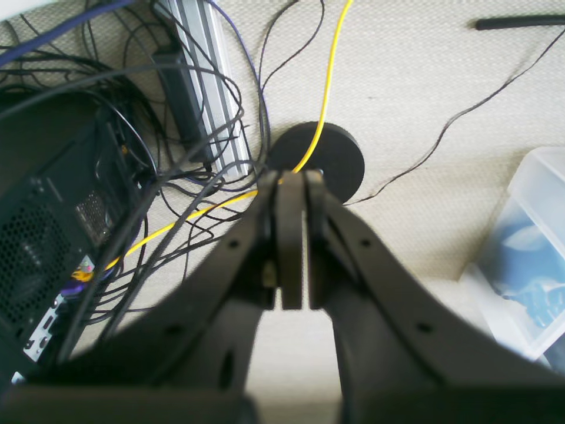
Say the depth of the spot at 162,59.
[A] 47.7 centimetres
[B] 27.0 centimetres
[A]

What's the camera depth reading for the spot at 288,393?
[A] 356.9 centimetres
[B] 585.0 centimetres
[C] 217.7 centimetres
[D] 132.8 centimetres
[D]

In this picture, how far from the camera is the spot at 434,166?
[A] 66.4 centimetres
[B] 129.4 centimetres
[A]

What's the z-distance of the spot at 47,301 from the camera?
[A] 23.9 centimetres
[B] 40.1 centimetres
[B]

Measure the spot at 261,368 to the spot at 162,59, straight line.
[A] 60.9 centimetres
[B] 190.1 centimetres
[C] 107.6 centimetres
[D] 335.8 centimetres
[C]

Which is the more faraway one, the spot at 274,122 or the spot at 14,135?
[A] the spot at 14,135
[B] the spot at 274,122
[B]

